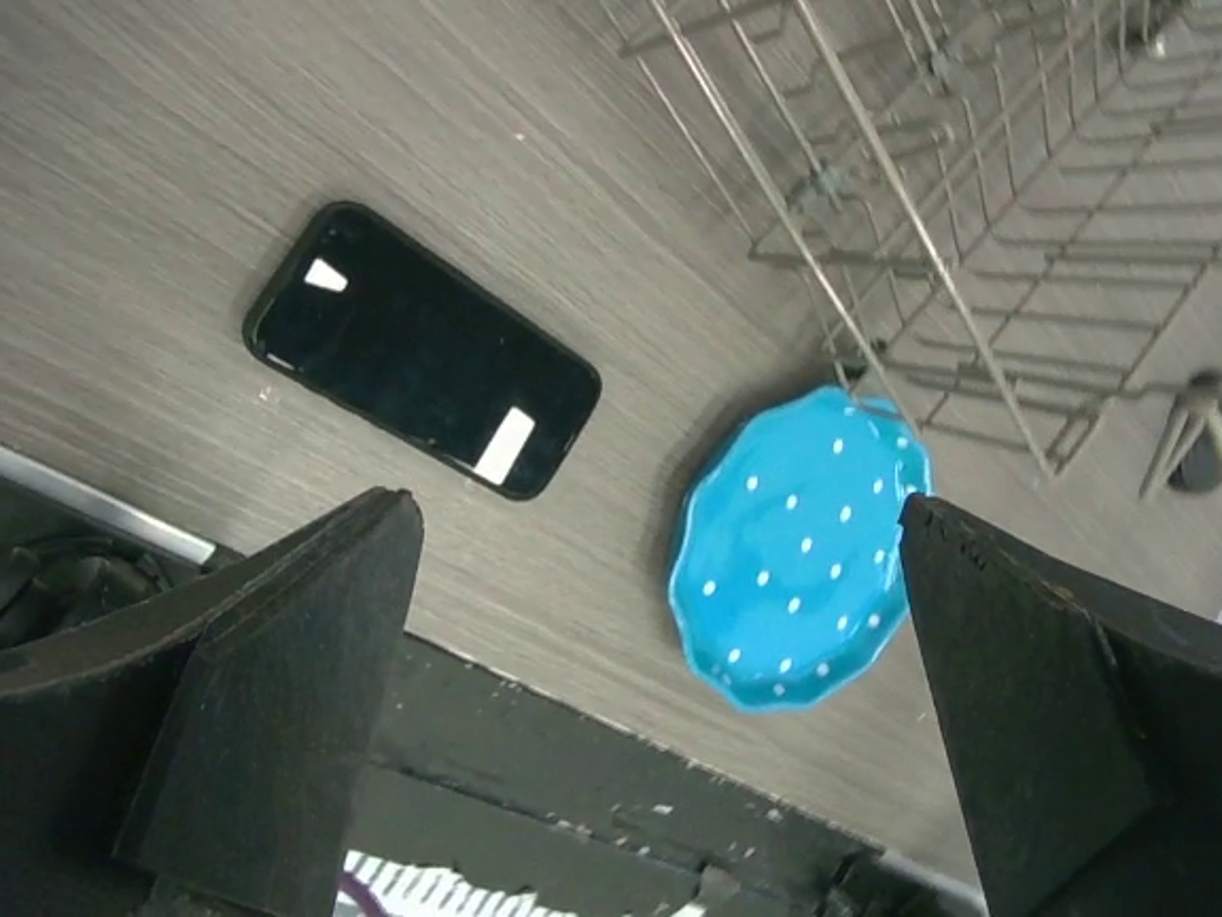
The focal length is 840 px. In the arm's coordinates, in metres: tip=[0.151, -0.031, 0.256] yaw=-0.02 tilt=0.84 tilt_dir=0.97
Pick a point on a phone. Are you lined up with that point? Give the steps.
Phone: at (365, 317)
Where the gripper would land, going straight down: (371, 357)
Offset right in the picture ≈ -0.001 m
Offset up in the picture ≈ 0.017 m
Picture right, in the arm's axes = (cos(yaw), sin(yaw)) = (cos(-0.02), sin(-0.02)) = (1.000, -0.020)
Picture up, in the arm's axes = (-sin(yaw), cos(yaw)) = (0.020, 1.000)
Move = offset right * picture right + offset up * picture up = -0.001 * (1.000, -0.020) + 0.017 * (0.020, 1.000) = (-0.001, 0.017) m
Target = tip + move = (0.151, -0.031) + (-0.001, 0.017) = (0.150, -0.014) m
Distance to move = sqrt((-0.001)^2 + 0.017^2) = 0.017 m
Lined up (within 0.02 m)? 0.017 < 0.02, so yes
